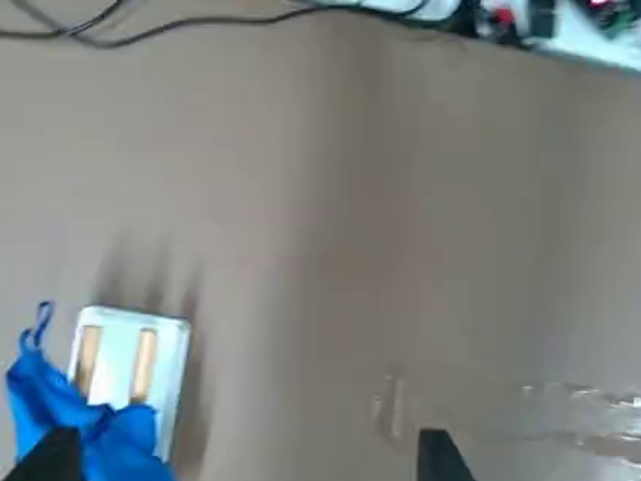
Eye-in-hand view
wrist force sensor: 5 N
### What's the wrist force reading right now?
The wrist force sensor reads 5 N.

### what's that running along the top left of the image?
It's a black cable.

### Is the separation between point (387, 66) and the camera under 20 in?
No.

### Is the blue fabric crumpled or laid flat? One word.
Crumpled

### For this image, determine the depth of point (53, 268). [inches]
Around 21.3 in.

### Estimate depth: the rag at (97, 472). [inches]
Around 15.5 in.

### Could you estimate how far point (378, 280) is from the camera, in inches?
Around 23.4 in.

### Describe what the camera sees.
A blue cloth with a loop lies partly over a pale slotted rack on a plain brownish surface, with black cables and some electronics along the top edge and dark gripper tips at the bottom.

